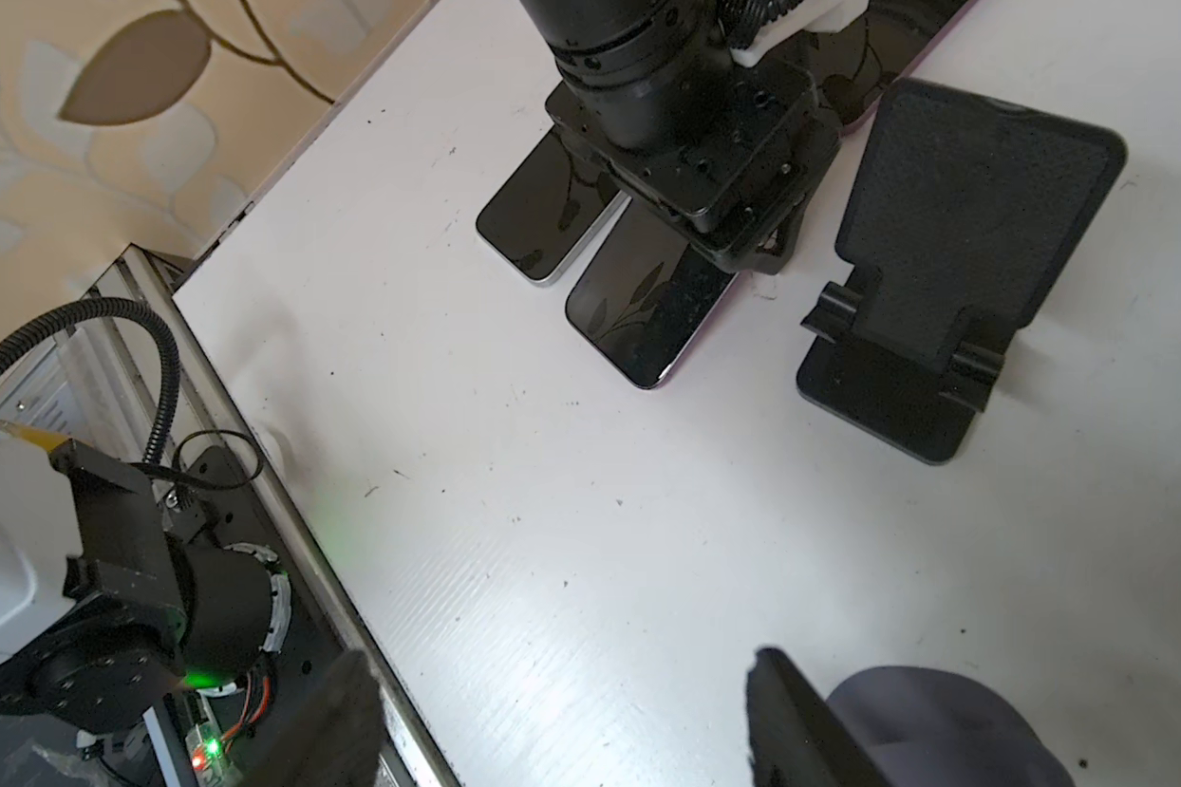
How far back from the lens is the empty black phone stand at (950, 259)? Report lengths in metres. 0.226 metres
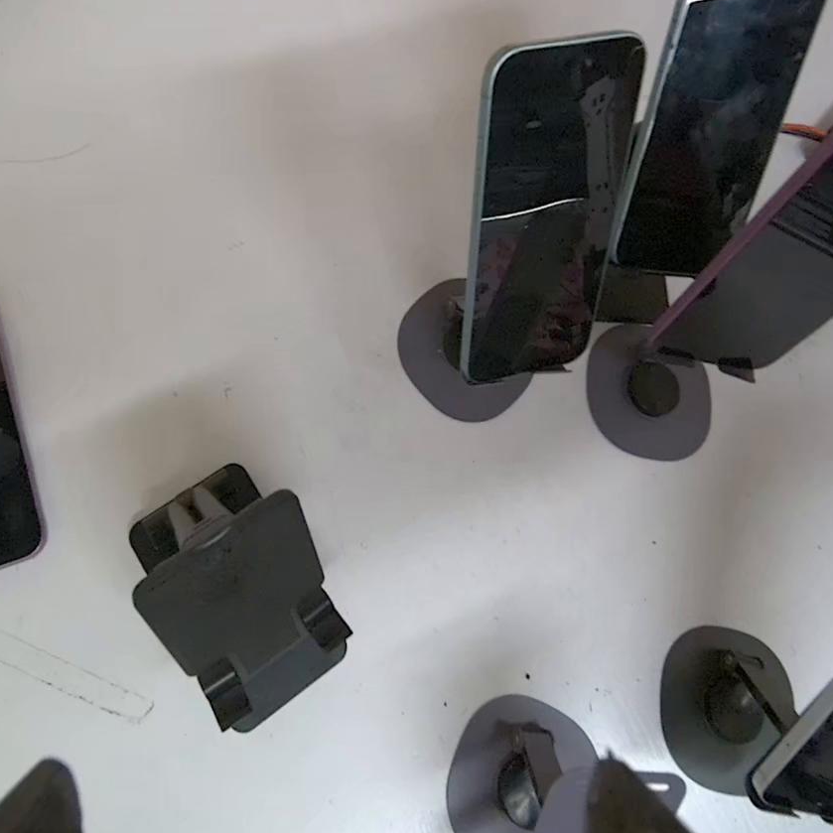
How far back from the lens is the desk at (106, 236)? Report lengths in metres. 0.392 metres
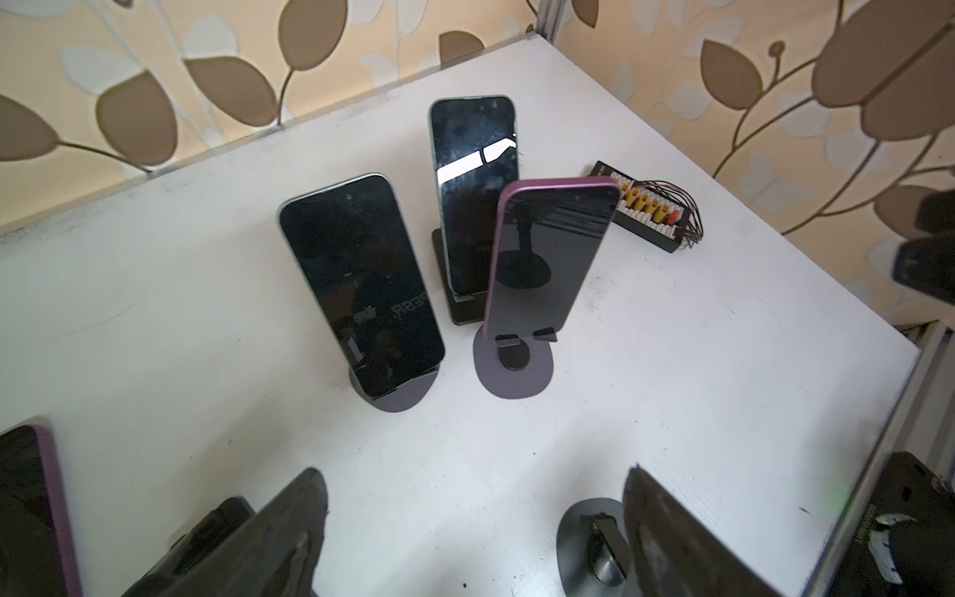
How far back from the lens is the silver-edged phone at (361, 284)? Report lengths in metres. 0.225 metres
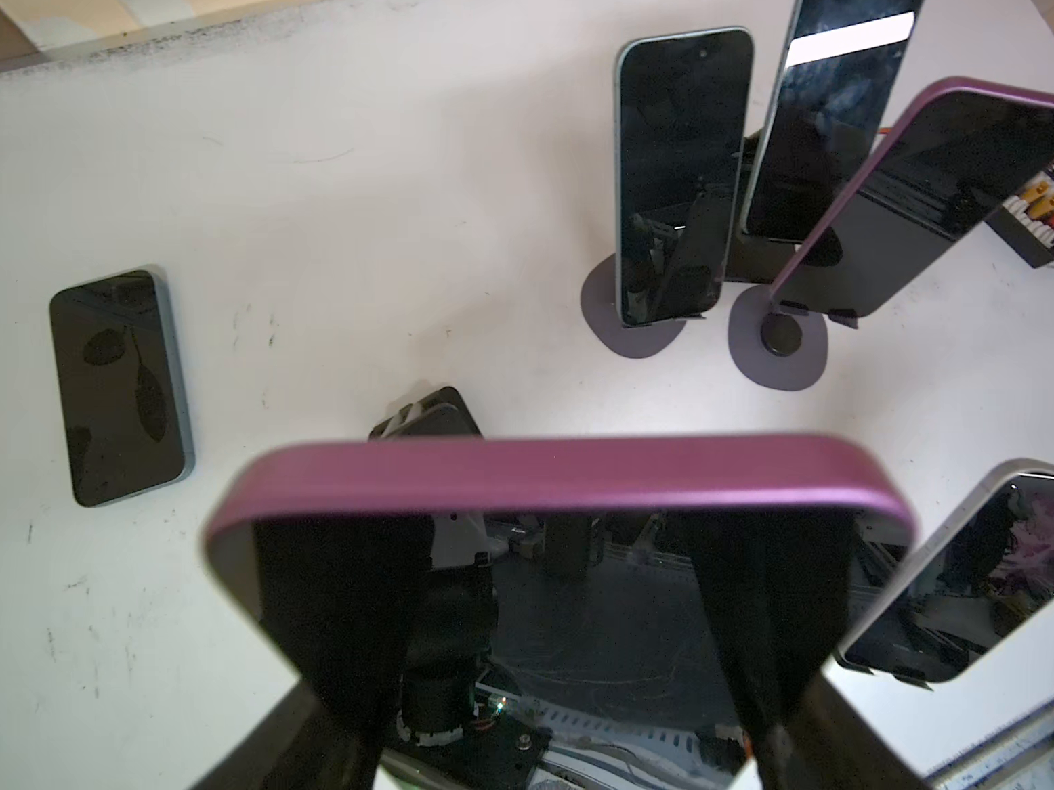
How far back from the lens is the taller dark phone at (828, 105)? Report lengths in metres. 0.278 metres
